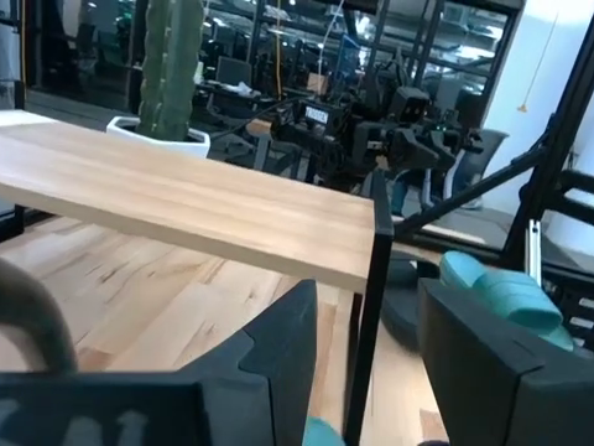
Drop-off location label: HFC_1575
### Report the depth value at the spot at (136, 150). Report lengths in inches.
16 inches

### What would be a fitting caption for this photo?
A robot gripper reaches toward a small wooden shelf in a workspace with a cactus and robotic equipment behind it.

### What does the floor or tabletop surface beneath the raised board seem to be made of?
It seems to be made of wood.

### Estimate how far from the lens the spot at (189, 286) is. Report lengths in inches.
19 inches

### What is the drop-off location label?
HFC_1575

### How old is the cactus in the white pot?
Can't tell from the photo.

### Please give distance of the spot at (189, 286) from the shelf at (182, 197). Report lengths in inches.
8 inches

